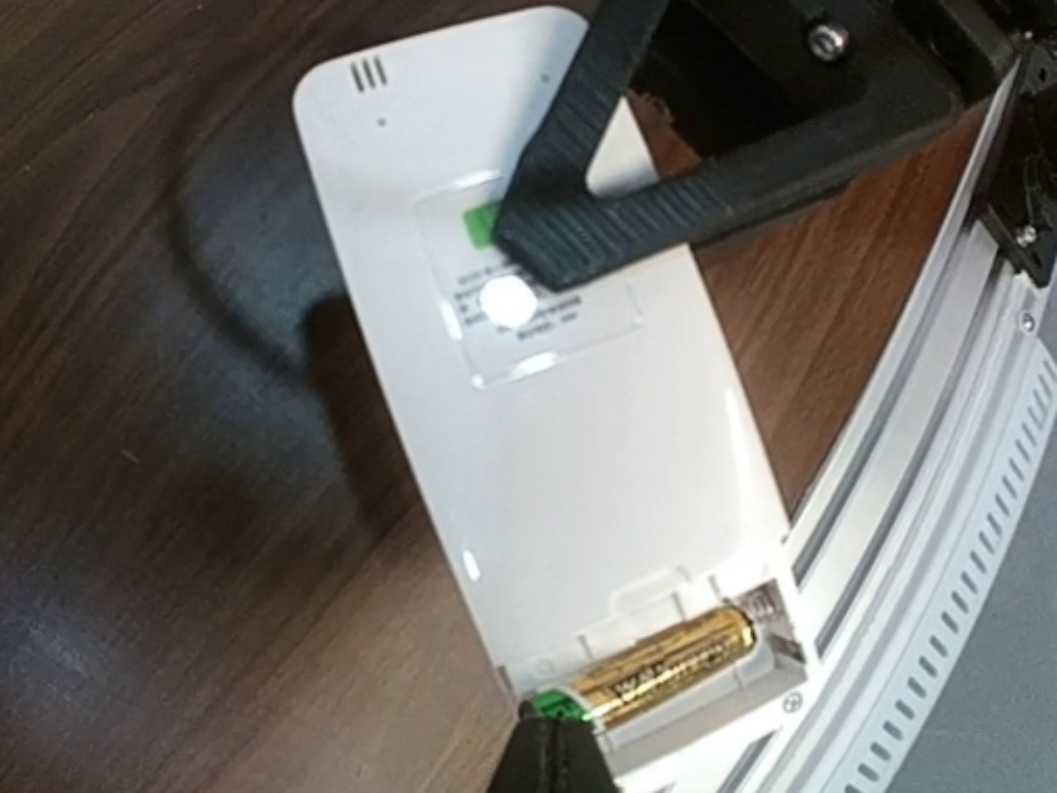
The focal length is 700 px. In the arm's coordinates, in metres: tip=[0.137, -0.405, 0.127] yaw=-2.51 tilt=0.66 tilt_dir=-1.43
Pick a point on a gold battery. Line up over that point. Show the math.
Gold battery: pixel (651, 673)
Where the gripper would land: (422, 610)
Offset right in the picture: about 0.019 m
Offset up in the picture: about 0.009 m (measured parallel to the ground, though from here the point appears below the landing spot)
Picture right, in the arm's axes = (cos(yaw), sin(yaw)) = (cos(-2.51), sin(-2.51)) = (-0.807, -0.590)
Picture up, in the arm's axes = (-sin(yaw), cos(yaw)) = (0.590, -0.807)
Move = offset right * picture right + offset up * picture up = 0.019 * (-0.807, -0.590) + 0.009 * (0.590, -0.807) = (-0.010, -0.018) m
Goal = tip + move = (0.137, -0.405) + (-0.010, -0.018) = (0.127, -0.423) m
Distance to move = sqrt((-0.010)^2 + (-0.018)^2) = 0.021 m
Lined up already (within 0.02 m)? 0.021 >= 0.02, so no
